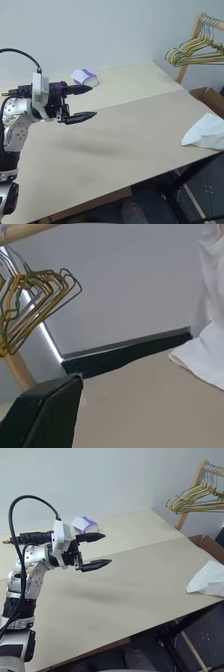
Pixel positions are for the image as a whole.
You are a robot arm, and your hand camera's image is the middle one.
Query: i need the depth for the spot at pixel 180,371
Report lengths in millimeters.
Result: 589 mm.
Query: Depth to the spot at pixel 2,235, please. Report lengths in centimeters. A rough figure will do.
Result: 67 cm.
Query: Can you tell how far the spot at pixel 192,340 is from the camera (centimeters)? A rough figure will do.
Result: 67 cm.
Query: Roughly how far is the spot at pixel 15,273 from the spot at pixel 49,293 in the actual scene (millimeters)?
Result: 93 mm.
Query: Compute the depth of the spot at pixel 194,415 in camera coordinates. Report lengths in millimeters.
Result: 460 mm.
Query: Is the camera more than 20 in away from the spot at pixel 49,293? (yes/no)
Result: Yes.
